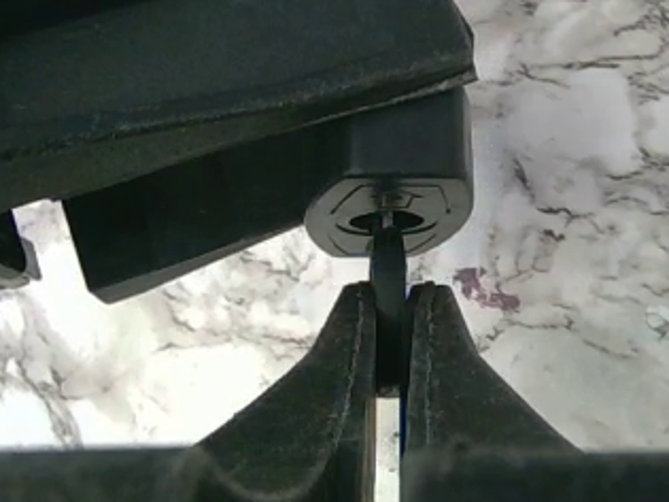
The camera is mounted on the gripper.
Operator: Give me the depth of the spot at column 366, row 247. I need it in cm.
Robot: Approximately 15.8 cm
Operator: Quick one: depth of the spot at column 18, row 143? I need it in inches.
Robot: Approximately 4.1 in
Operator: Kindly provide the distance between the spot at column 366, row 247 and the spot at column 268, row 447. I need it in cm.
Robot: Approximately 8.1 cm
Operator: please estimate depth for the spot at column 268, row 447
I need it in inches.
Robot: Approximately 3.2 in
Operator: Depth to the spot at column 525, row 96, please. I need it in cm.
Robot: Approximately 23.3 cm
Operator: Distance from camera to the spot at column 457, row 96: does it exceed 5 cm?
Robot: Yes
